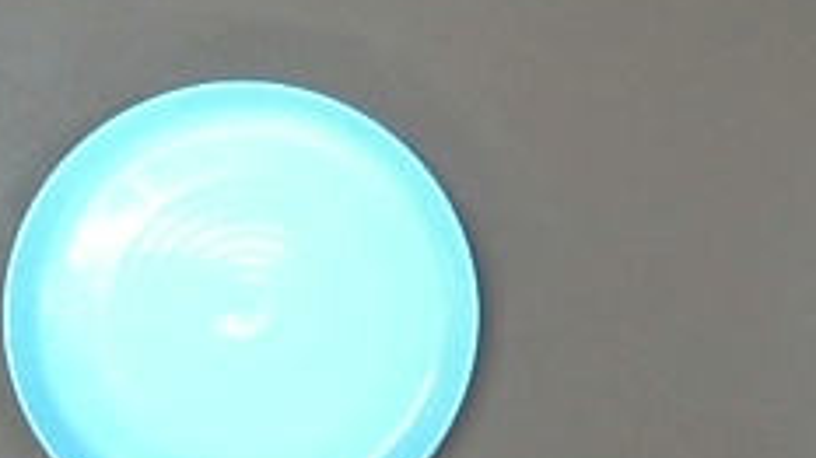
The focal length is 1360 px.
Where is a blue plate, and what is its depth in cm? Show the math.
Location: (239, 298)
Edges: (5, 314), (478, 314)
Apparent size = 478 - 5 = 473 px
Actual size ≈ 18.7 cm
Distance from the camera = focal length · actual size / apparent size = 1360 · 18.7 / 473 = 53.8 cm
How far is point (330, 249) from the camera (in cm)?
55.4
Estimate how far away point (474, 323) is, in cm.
54.8
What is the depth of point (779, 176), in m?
0.577
